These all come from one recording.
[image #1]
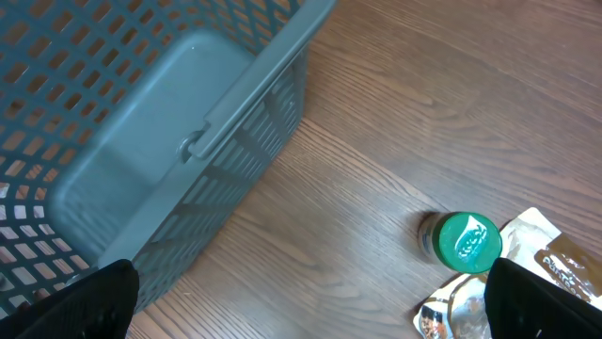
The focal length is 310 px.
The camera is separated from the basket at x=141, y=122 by 17.2 inches.
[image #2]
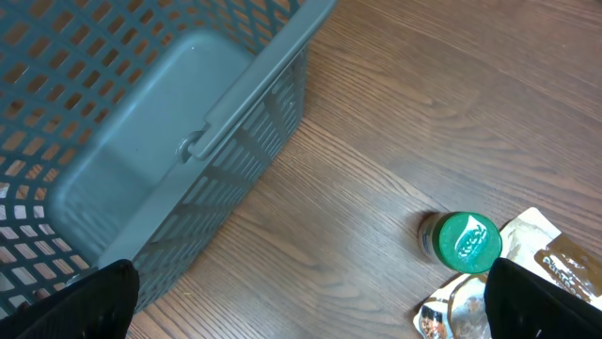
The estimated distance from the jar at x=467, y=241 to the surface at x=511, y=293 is 10.5 inches.
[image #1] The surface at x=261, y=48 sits 15.6 inches from the camera.
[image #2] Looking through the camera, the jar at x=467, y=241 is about 12.6 inches away.
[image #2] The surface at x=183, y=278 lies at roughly 16.9 inches from the camera.
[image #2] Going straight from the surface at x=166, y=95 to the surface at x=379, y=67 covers 12.4 inches.
